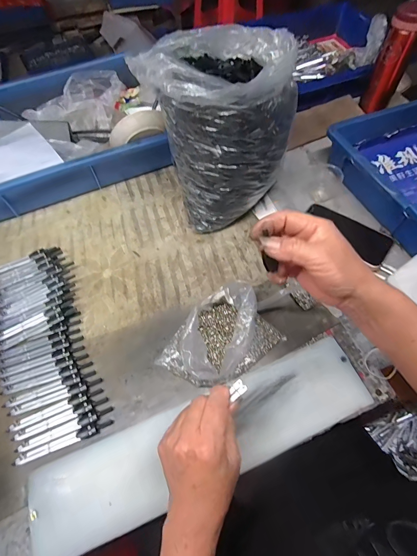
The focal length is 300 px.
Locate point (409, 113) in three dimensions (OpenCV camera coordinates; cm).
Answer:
(38.9, -31.8, 57.9)

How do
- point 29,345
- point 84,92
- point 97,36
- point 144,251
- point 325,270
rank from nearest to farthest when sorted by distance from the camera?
point 325,270, point 29,345, point 144,251, point 84,92, point 97,36

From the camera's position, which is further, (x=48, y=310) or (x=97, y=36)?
(x=97, y=36)

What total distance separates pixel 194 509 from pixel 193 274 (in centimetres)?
30.0

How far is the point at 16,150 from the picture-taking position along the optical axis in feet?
1.513

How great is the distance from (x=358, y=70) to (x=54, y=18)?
6.550 ft

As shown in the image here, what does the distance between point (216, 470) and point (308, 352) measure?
20.8cm

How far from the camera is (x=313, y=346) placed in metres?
0.403

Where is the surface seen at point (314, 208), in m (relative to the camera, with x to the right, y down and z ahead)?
(0.193, -0.126, 0.546)

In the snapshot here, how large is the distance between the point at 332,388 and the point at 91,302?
0.355 metres

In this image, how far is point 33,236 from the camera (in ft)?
1.689

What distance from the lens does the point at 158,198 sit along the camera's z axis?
1.809 ft

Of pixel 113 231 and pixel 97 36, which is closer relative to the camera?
pixel 113 231

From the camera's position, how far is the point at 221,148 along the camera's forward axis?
39.2cm

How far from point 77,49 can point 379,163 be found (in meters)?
1.980

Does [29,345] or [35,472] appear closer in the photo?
[35,472]

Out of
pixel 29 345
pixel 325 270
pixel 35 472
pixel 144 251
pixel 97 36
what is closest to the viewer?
pixel 325 270

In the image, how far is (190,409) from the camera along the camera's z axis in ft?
0.915

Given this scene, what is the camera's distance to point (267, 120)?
1.208 ft

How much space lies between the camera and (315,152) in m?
0.599

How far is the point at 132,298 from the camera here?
1.492ft

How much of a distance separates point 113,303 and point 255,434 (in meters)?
0.265

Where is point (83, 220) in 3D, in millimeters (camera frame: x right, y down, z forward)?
(-221, -102, 529)
